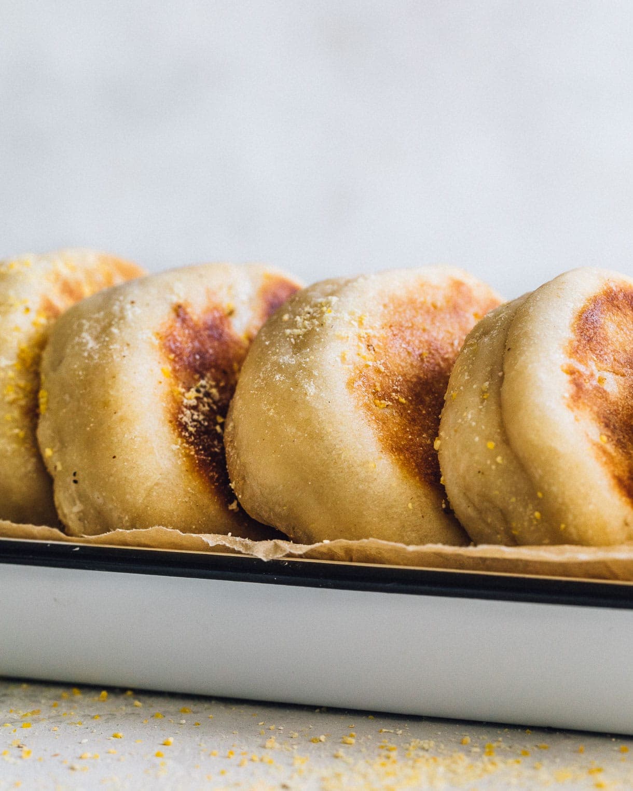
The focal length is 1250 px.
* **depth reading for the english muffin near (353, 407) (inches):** 14
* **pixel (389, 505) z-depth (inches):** 13
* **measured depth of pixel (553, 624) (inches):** 12
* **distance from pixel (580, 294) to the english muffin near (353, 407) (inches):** 3
